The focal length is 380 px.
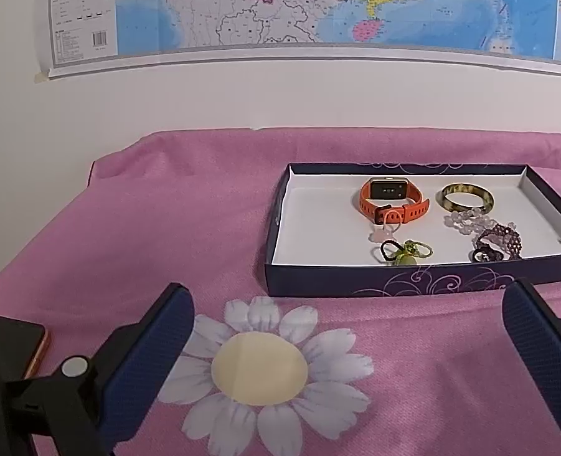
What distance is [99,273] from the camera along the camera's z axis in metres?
0.328

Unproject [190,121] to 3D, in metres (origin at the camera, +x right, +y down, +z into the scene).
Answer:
(-0.133, -0.148, 0.529)

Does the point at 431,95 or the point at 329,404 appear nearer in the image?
the point at 329,404

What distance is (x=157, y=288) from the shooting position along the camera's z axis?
1.022 ft

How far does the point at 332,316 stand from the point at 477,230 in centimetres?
17.9

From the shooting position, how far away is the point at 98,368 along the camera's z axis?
78 millimetres

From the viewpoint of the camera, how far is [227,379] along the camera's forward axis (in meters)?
0.234

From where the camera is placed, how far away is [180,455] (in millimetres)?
186

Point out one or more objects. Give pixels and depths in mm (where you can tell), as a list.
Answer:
- orange watch (393, 199)
- dark blue box lid (431, 281): 275 mm
- green hair tie (406, 251)
- black phone (12, 346)
- pink flowered cloth (406, 427): 193 mm
- purple bead bracelet (500, 241)

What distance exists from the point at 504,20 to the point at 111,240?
0.551 meters

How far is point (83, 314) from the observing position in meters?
0.283

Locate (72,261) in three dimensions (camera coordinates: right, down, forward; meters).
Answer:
(-0.209, 0.040, 0.342)

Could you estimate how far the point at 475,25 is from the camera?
40.1 cm

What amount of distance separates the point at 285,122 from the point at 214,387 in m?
0.378

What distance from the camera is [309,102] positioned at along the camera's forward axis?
1.616 ft

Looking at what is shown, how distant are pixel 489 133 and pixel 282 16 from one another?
1.075 ft

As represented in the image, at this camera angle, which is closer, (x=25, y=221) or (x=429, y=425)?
(x=429, y=425)
